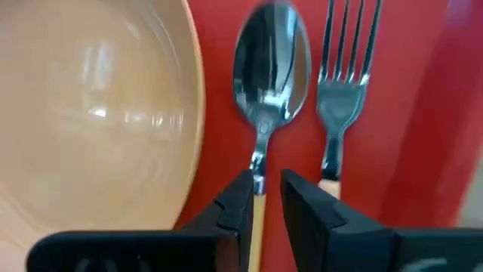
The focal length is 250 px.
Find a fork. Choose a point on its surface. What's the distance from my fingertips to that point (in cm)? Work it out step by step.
Where the fingertips would meet: at (268, 179), depth ≈ 10.9 cm
Fork: at (341, 93), depth ≈ 11.8 cm
Ahead = object depth - fingertip depth = 11.8 - 10.9 = 0.9 cm
Right of the fingertips ≈ 3.6 cm
Down from the fingertips ≈ -4.0 cm
Straight-line distance = sqrt(ahead^2 + right^2 + down^2) = sqrt(0.9^2 + 3.6^2 + (-4.0)^2) = 5.5 cm
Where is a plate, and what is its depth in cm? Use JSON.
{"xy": [103, 89], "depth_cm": 16.9}
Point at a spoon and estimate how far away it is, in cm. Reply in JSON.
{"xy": [272, 54], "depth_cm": 12.0}
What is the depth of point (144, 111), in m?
0.16
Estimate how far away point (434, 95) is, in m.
0.11
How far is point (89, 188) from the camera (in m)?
0.17
